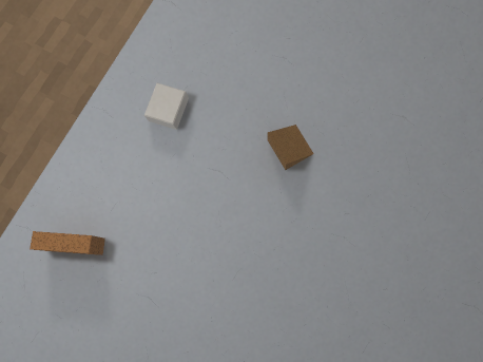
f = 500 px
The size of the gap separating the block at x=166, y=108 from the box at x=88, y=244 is 16.9 centimetres.
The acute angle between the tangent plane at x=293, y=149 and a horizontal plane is 42 deg.
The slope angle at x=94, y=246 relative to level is 88 deg.
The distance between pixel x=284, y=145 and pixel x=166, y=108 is 16.7 centimetres.
